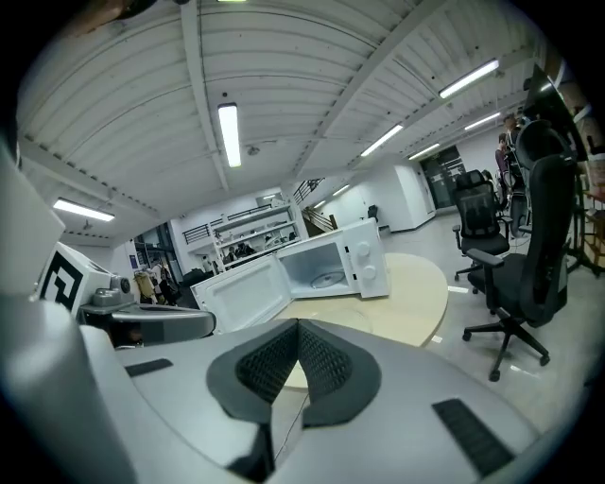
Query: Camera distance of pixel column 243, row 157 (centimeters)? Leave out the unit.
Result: 240
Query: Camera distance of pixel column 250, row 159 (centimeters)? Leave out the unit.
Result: 256
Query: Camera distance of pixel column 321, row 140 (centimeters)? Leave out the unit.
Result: 239
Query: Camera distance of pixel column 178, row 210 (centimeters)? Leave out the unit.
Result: 279
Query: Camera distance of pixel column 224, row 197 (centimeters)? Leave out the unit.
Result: 318
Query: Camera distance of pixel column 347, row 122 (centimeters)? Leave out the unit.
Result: 221
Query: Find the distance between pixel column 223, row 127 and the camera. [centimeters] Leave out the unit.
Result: 122
